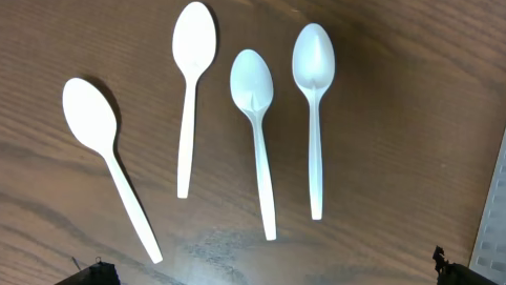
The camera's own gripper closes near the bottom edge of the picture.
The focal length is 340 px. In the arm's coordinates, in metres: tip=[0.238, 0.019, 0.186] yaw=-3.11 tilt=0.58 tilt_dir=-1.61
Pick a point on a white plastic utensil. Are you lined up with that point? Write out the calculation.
White plastic utensil: at (193, 43)
Going straight down, the gripper lands at: (262, 229)
Error right in the picture ≈ -0.063 m
Error up in the picture ≈ 0.159 m
Picture right, in the arm's axes = (cos(yaw), sin(yaw)) = (cos(-3.11), sin(-3.11)) = (-1.000, -0.032)
Picture up, in the arm's axes = (-sin(yaw), cos(yaw)) = (0.032, -1.000)
Move = error right · picture right + error up · picture up = -0.063 · (-1.000, -0.032) + 0.159 · (0.032, -1.000) = (0.068, -0.157) m
Goal = tip + move = (0.238, 0.019) + (0.068, -0.157) = (0.306, -0.138) m
Distance to move = √(0.068² + (-0.157)²) = 0.171 m
Lined up (within 0.02 m)? 0.171 ≥ 0.02, so no
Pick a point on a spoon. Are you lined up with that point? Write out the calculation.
Spoon: at (312, 51)
Going straight down, the gripper lands at: (262, 229)
Error right in the picture ≈ 0.040 m
Error up in the picture ≈ 0.152 m
Picture right, in the arm's axes = (cos(yaw), sin(yaw)) = (cos(-3.11), sin(-3.11)) = (-1.000, -0.032)
Picture up, in the arm's axes = (-sin(yaw), cos(yaw)) = (0.032, -1.000)
Move = error right · picture right + error up · picture up = 0.040 · (-1.000, -0.032) + 0.152 · (0.032, -1.000) = (-0.035, -0.153) m
Goal = tip + move = (0.238, 0.019) + (-0.035, -0.153) = (0.203, -0.134) m
Distance to move = √((-0.035)² + (-0.153)²) = 0.157 m
Lined up (within 0.02 m)? 0.157 ≥ 0.02, so no
